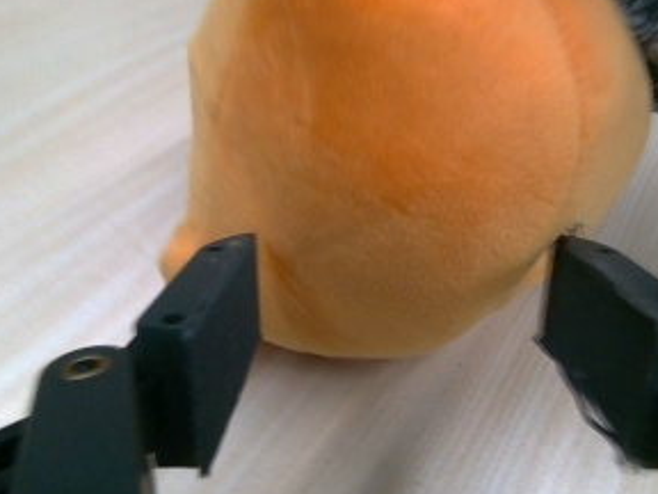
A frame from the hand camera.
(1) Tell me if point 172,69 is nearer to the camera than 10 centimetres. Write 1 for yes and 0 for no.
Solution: 0
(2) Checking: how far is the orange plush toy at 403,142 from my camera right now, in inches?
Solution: 3.3 inches.
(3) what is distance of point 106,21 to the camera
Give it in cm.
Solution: 25.5 centimetres.
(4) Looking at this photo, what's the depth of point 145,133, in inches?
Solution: 8.2 inches.
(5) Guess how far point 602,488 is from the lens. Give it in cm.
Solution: 13.7 centimetres.
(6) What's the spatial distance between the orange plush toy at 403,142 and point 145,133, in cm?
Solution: 15.5 centimetres.
